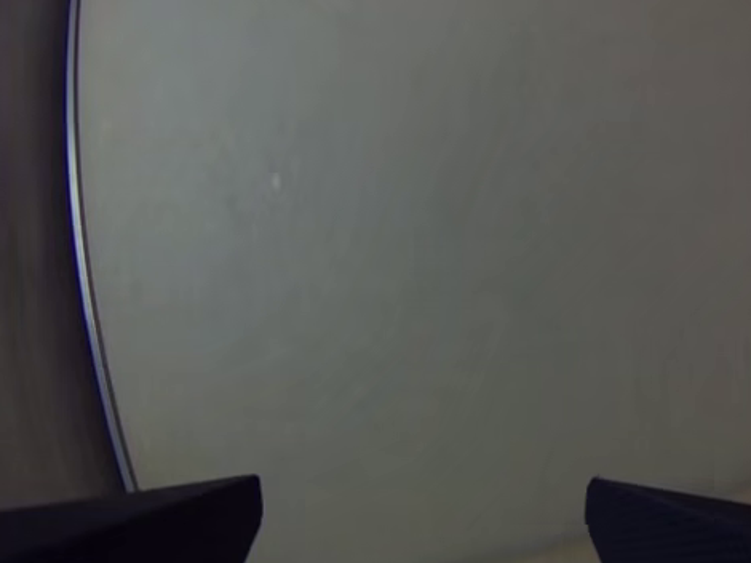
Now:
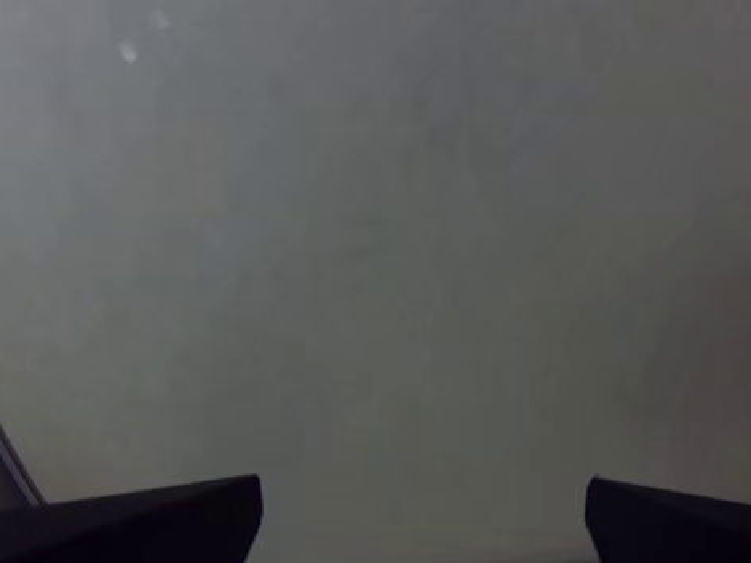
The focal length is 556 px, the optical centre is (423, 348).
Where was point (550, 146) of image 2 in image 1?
[499, 193]
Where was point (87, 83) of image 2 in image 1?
[225, 167]
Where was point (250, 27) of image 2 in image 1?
[328, 138]
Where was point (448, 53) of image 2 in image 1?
[437, 148]
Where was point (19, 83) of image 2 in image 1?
[176, 165]
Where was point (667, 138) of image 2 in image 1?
[569, 180]
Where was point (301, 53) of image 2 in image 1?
[357, 152]
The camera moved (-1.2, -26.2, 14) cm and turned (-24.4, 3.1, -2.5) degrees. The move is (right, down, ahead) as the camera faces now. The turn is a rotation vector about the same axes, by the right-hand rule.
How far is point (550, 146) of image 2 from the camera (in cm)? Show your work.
Same point in image 1: (499, 193)
Lens distortion: too large to triangulate
Estimated depth ≈ 31.9 cm
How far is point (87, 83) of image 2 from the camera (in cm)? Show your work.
Same point in image 1: (225, 167)
Lens distortion: too large to triangulate
Estimated depth ≈ 29.9 cm
